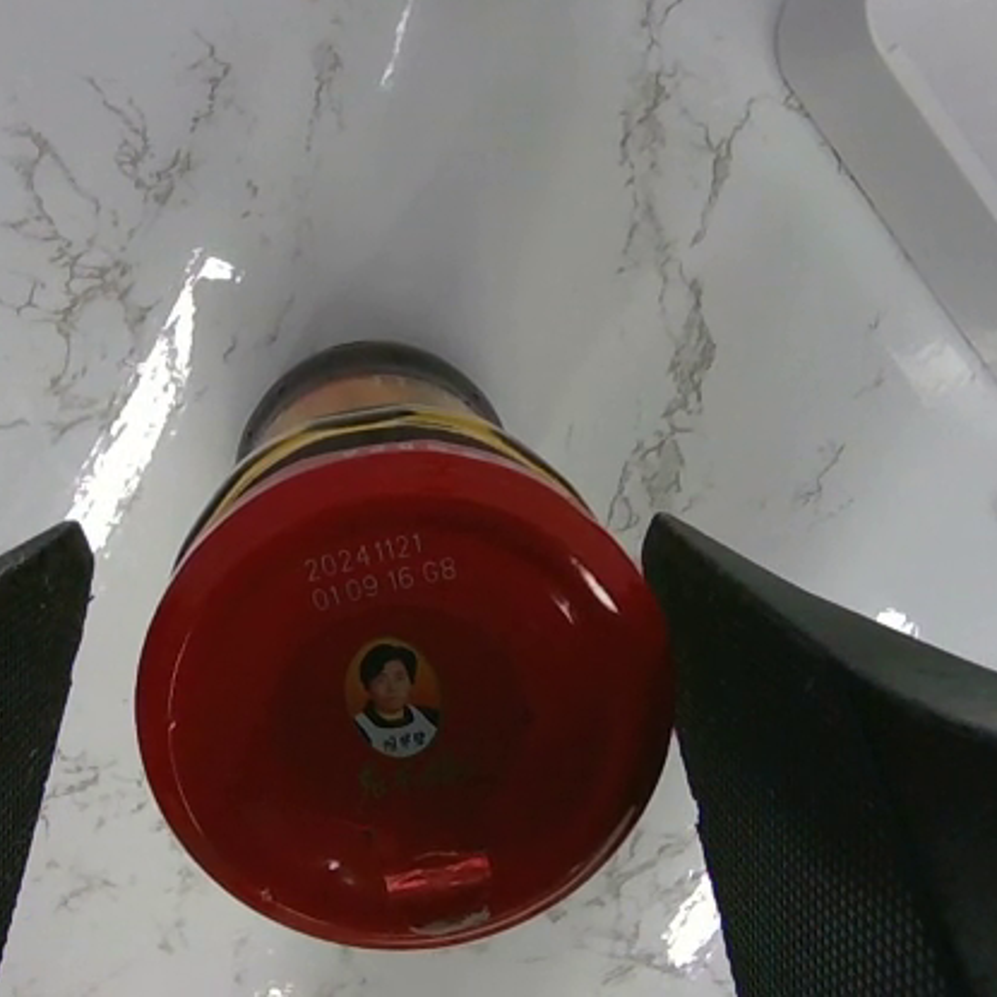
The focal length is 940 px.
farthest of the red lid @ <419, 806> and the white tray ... white tray
